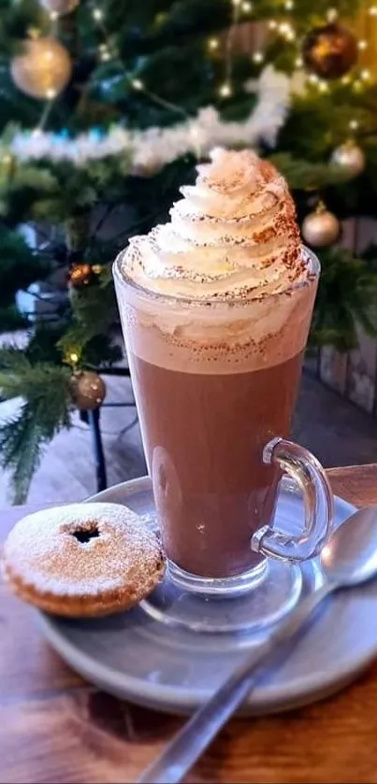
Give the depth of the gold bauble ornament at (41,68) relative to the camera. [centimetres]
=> Approximately 140.6 cm.
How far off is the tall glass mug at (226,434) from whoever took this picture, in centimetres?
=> Approximately 73.1 cm.
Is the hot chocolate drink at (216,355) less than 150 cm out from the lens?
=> Yes.
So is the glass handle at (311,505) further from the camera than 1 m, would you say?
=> No.
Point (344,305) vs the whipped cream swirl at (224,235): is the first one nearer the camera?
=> No.
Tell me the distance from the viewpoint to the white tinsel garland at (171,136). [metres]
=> Approximately 1.478 m.
